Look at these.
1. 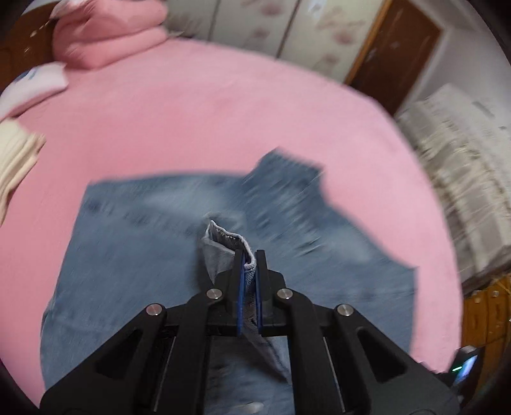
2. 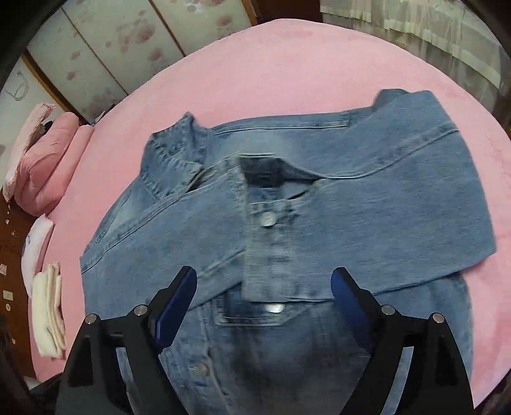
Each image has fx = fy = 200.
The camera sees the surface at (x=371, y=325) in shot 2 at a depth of 2.4 inches.
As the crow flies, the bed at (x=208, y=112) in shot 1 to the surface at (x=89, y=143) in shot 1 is 11.6 inches.
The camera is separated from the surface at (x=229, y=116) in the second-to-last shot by 17.7 inches.
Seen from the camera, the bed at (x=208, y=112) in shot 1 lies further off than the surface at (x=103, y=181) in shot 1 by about 6.8 inches.
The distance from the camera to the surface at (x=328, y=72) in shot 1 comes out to 74.6 inches.
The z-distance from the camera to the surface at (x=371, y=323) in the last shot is 2.5 inches.
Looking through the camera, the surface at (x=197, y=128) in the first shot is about 15.6 inches away.
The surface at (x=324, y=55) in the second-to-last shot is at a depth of 67.3 inches.
